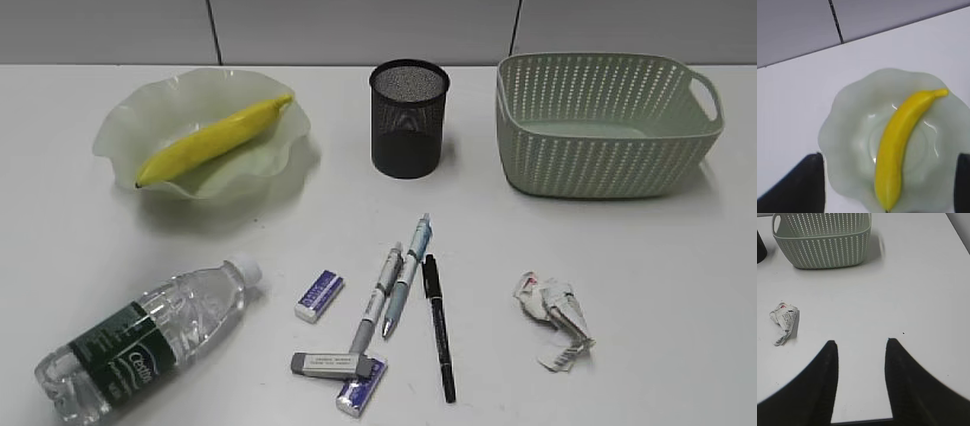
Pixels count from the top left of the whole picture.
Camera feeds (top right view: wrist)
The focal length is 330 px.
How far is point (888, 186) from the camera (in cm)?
43.7
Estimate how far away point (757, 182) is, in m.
0.496
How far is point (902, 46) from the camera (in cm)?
57.2
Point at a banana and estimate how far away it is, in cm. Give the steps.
Pixel: (897, 141)
Edges: (876, 195), (926, 90)
Apparent span = √((926 - 876)² + (195 - 90)²) = 116 px
True span ≈ 16.4 cm
Depth = focal length × true span / apparent span = 330 × 16.4 / 116 = 46.7 cm
